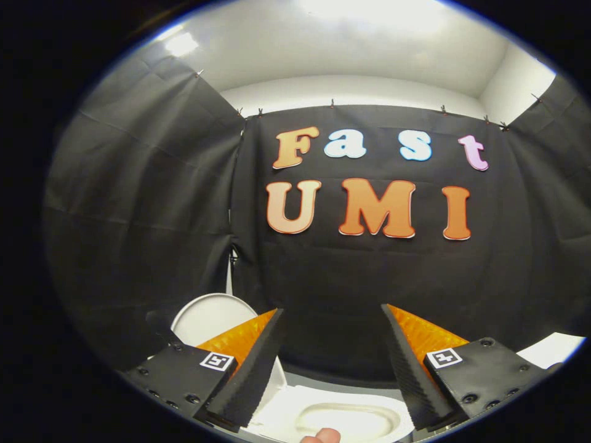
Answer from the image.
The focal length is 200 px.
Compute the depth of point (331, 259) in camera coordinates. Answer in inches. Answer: 37.9 in
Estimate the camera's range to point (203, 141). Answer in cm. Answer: 101.0 cm
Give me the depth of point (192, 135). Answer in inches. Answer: 36.6 in
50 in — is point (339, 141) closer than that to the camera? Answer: yep
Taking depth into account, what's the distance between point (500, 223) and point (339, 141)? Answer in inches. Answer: 40.4 in
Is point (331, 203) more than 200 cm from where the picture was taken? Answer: nope
